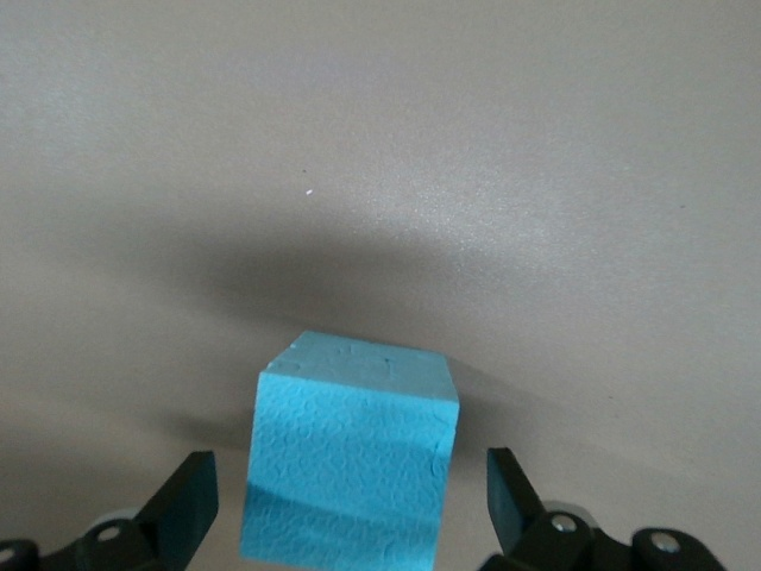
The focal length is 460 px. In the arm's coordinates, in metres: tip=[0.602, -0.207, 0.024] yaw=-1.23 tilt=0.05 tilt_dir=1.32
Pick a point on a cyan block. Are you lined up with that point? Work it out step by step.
Cyan block: at (350, 465)
Spot straight below the gripper: (353, 454)
Offset right in the picture ≈ 0.003 m
Offset up in the picture ≈ 0.015 m, after correcting for the viewing angle (in raw pixels, the point is below the landing spot)
Picture right, in the arm's axes = (cos(yaw), sin(yaw)) = (cos(-1.23), sin(-1.23)) = (0.334, -0.942)
Picture up, in the arm's axes = (-sin(yaw), cos(yaw)) = (0.942, 0.334)
Move = offset right × picture right + offset up × picture up = 0.003 × (0.334, -0.942) + 0.015 × (0.942, 0.334) = (0.015, 0.002) m
New position = tip + move = (0.602, -0.207) + (0.015, 0.002) = (0.617, -0.205) m
Distance to move = √(0.015² + 0.002²) = 0.015 m
Lined up (within 0.02 m)? 0.015 < 0.02, so yes
